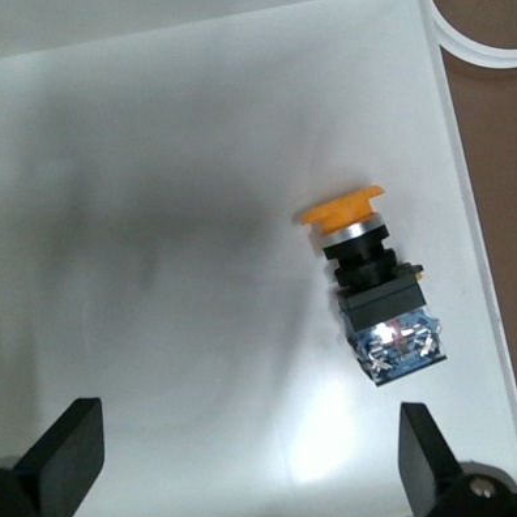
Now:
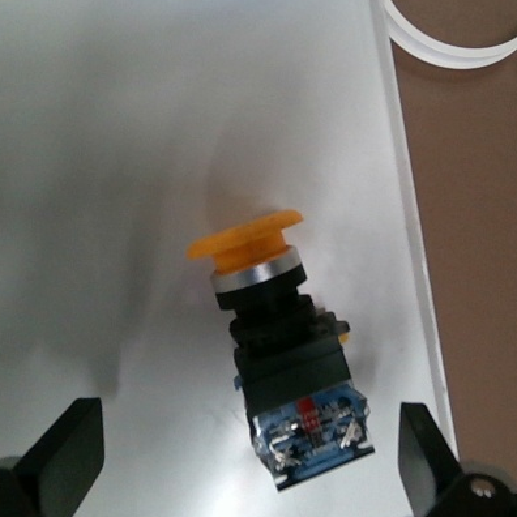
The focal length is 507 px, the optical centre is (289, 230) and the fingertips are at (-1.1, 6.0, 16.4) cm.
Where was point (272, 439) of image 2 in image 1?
[370, 349]
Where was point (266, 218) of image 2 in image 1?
[357, 192]
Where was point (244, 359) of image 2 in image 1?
[346, 293]
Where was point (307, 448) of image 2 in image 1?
[396, 355]
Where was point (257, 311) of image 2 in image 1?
[354, 259]
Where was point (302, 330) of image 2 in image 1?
[387, 271]
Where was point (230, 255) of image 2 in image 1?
[331, 219]
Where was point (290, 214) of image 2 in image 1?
[374, 189]
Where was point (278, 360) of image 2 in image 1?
[371, 293]
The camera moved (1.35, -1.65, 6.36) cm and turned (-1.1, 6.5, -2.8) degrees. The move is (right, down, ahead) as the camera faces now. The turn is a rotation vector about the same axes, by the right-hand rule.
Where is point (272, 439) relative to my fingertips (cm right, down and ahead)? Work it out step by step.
Match in image 1: (370, 349)
Lens distortion: small
With the camera's turn undone = (370, 349) rotated by (1.1, -6.5, 2.8) degrees = (306, 340)
Disparity in y = 340 - 439 = -99 px
Pixels from centre = 340 - 230 = 110 px
Depth = (focal length * move down - pixels from centre * move ahead) / disparity = (507 * (-1.65) - 110 * 6.36) / (-99) = (-836.55 - 699.6) / (-99) = -1536.15 / (-99) = 15.5 cm
Right of the camera = (x - centre x) * depth / focal length = (272 - 289) * 15.5 / 507 = -0.5 cm
Down from the camera = (y - centre y) * depth / focal length = (439 - 230) * 15.5 / 507 = 6.4 cm
Offset = (right, down, depth) - fingertips = (-0.5, 6.4, 15.5) - (-1.1, 6.0, 16.4) = (0.6, 0.4, -0.9) cm
If I closed now, would that point be between the fingertips? yes
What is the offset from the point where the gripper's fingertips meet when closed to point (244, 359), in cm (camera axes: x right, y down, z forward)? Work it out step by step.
Match in image 1: (346, 293)
Lens distortion: small
With the camera's turn undone = (346, 293) rotated by (1.1, -6.5, 2.8) degrees = (285, 284)
Disparity in y = 284 - 359 = -75 px
Pixels from centre = 284 - 230 = 54 px
Depth = (focal length * move down - pixels from centre * move ahead) / disparity = (507 * (-1.65) - 54 * 6.36) / (-75) = (-836.55 - 343.44) / (-75) = -1179.99 / (-75) = 15.7 cm
Right of the camera = (x - centre x) * depth / focal length = (244 - 289) * 15.7 / 507 = -1.4 cm
Down from the camera = (y - centre y) * depth / focal length = (359 - 230) * 15.7 / 507 = 4.0 cm
Offset = (right, down, depth) - fingertips = (-1.4, 4.0, 15.7) - (-1.1, 6.0, 16.4) = (-0.3, -2.0, -0.7) cm
If I closed now, would that point be between the fingertips? no
